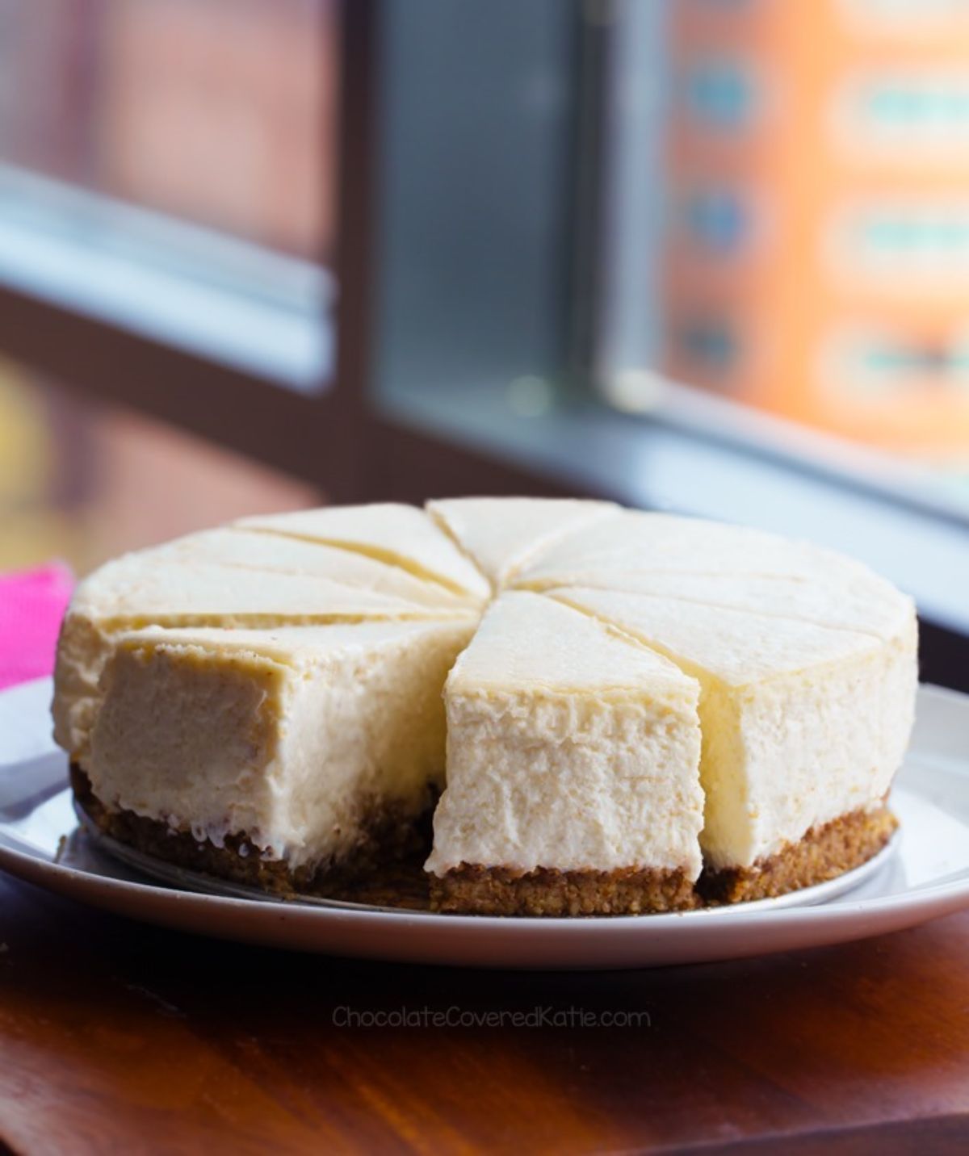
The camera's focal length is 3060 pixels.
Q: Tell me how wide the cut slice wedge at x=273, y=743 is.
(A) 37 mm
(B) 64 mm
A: B
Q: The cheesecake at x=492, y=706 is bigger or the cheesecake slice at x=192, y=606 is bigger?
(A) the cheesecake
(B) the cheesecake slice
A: A
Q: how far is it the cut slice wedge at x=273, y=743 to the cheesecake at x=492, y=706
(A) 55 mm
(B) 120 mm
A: A
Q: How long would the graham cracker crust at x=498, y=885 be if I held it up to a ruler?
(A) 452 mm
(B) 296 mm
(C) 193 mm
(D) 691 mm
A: C
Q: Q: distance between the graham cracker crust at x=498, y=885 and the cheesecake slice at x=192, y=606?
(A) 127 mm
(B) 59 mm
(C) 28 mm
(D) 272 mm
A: A
